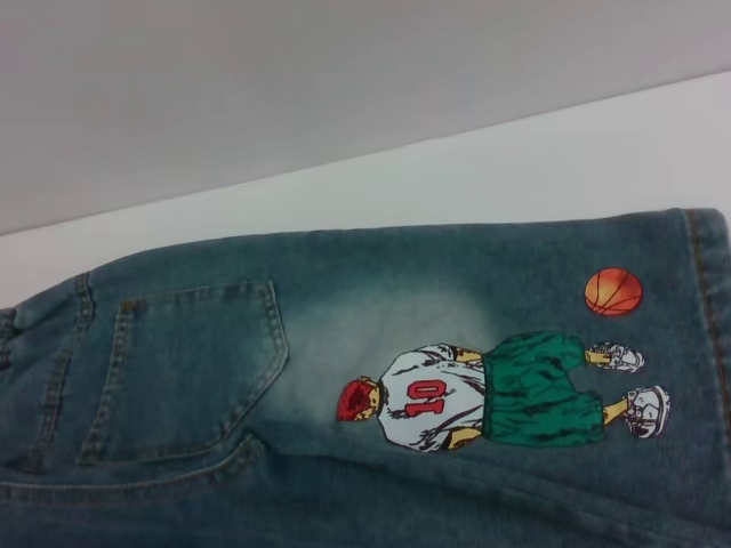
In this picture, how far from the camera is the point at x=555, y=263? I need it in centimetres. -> 38.4
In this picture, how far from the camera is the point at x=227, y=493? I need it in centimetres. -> 36.0
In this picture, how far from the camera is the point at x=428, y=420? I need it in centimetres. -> 35.5
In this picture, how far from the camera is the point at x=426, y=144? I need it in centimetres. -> 48.7
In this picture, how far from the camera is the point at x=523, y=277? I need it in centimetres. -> 38.6
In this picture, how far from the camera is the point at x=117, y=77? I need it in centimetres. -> 44.7
